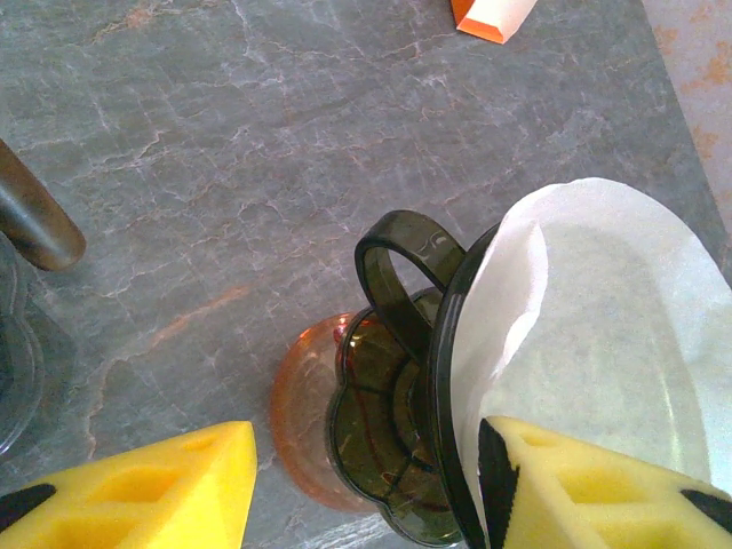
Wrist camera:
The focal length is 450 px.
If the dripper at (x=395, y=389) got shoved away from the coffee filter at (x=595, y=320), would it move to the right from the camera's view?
No.
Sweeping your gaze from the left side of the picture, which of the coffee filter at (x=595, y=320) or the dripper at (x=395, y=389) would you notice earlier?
The dripper.
